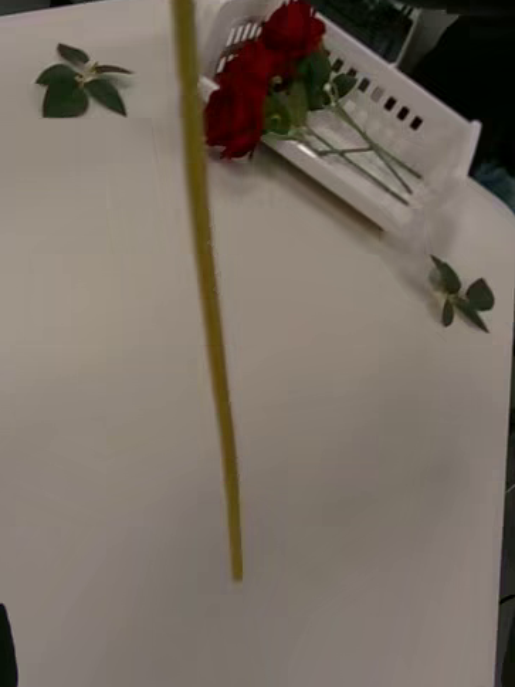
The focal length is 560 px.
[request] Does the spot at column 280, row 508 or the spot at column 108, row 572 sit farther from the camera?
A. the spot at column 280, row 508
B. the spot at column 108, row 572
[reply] A. the spot at column 280, row 508
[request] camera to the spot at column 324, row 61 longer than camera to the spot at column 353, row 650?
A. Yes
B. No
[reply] A. Yes
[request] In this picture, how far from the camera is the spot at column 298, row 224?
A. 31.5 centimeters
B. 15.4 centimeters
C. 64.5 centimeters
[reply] C. 64.5 centimeters
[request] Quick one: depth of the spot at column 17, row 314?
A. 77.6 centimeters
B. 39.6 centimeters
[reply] B. 39.6 centimeters
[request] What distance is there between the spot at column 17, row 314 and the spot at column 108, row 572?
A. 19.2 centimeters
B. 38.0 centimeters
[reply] A. 19.2 centimeters
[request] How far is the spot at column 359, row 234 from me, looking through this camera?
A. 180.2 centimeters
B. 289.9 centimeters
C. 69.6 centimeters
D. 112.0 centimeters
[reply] C. 69.6 centimeters
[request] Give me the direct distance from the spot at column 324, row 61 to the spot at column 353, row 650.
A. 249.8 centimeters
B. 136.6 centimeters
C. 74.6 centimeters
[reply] C. 74.6 centimeters
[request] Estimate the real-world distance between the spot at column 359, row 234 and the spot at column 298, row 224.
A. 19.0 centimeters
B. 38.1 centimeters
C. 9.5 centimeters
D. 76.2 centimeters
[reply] C. 9.5 centimeters
